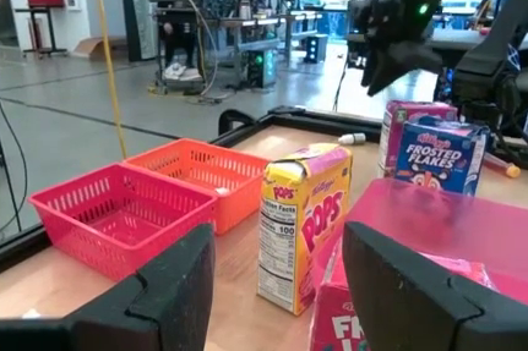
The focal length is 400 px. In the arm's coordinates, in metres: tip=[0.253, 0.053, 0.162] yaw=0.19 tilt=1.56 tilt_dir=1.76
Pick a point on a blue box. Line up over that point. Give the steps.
Blue box: at (442, 153)
Where the gripper would land: below the image
Gap right in the image ≈ 0.192 m
Gap up in the image ≈ 0.274 m
Image right, in the arm's axes = (cos(yaw), sin(yaw)) = (cos(0.19), sin(0.19)) = (0.982, 0.189)
Image up, in the arm's axes = (-sin(yaw), cos(yaw)) = (-0.189, 0.982)
Move = gap right × image right + gap up × image up = 0.192 × (0.982, 0.189) + 0.274 × (-0.189, 0.982) = (0.137, 0.305) m
New position = tip + move = (0.253, 0.053) + (0.137, 0.305) = (0.390, 0.358) m
Length of the move = √(0.137² + 0.305²) = 0.334 m
Lined up before moving (within 0.02 m)? 0.334 ≥ 0.02, so no
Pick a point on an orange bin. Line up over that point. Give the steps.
Orange bin: at (211, 169)
Where the gripper would land: below the image
Gap right in the image ≈ -0.042 m
Gap up in the image ≈ 0.388 m
Image right, in the arm's axes = (cos(yaw), sin(yaw)) = (cos(0.19), sin(0.19)) = (0.982, 0.189)
Image up, in the arm's axes = (-sin(yaw), cos(yaw)) = (-0.189, 0.982)
Move = gap right × image right + gap up × image up = -0.042 × (0.982, 0.189) + 0.388 × (-0.189, 0.982) = (-0.115, 0.373) m
New position = tip + move = (0.253, 0.053) + (-0.115, 0.373) = (0.138, 0.426) m
Length of the move = √((-0.115)² + 0.373²) = 0.390 m
Lined up before moving (within 0.02 m)? 0.390 ≥ 0.02, so no
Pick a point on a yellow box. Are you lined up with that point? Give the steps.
Yellow box: at (301, 226)
Where the gripper would land: below the image
Gap right in the image ≈ 0.038 m
Gap up in the image ≈ 0.160 m
Image right, in the arm's axes = (cos(yaw), sin(yaw)) = (cos(0.19), sin(0.19)) = (0.982, 0.189)
Image up, in the arm's axes = (-sin(yaw), cos(yaw)) = (-0.189, 0.982)
Move = gap right × image right + gap up × image up = 0.038 × (0.982, 0.189) + 0.160 × (-0.189, 0.982) = (0.007, 0.164) m
New position = tip + move = (0.253, 0.053) + (0.007, 0.164) = (0.260, 0.217) m
Length of the move = √(0.007² + 0.164²) = 0.164 m
Lined up (within 0.02 m)? 0.164 ≥ 0.02, so no
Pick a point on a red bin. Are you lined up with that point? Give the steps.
Red bin: at (120, 212)
Where the gripper would land: below the image
Gap right in the image ≈ -0.140 m
Gap up in the image ≈ 0.309 m
Image right, in the arm's axes = (cos(yaw), sin(yaw)) = (cos(0.19), sin(0.19)) = (0.982, 0.189)
Image up, in the arm's axes = (-sin(yaw), cos(yaw)) = (-0.189, 0.982)
Move = gap right × image right + gap up × image up = -0.140 × (0.982, 0.189) + 0.309 × (-0.189, 0.982) = (-0.196, 0.277) m
New position = tip + move = (0.253, 0.053) + (-0.196, 0.277) = (0.057, 0.330) m
Length of the move = √((-0.196)² + 0.277²) = 0.339 m
Lined up (within 0.02 m)? 0.339 ≥ 0.02, so no
